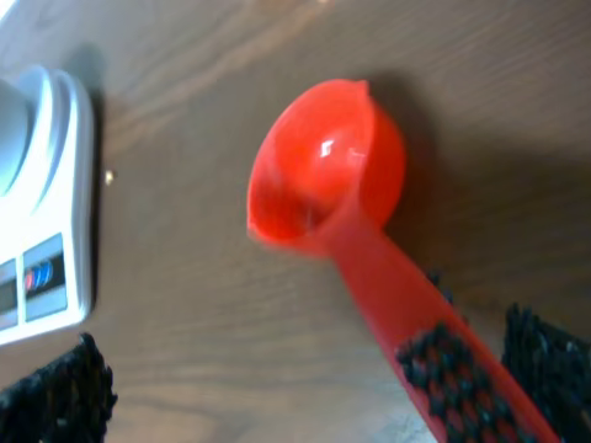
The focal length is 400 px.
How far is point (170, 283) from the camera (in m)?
0.228
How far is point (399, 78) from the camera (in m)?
0.169
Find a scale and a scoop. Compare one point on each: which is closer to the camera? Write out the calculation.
Scale: at (31, 222), depth ≈ 29.9 cm
Scoop: at (329, 164), depth ≈ 16.6 cm
Depths: 16.6 < 29.9
Closer: scoop
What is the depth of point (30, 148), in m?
0.290
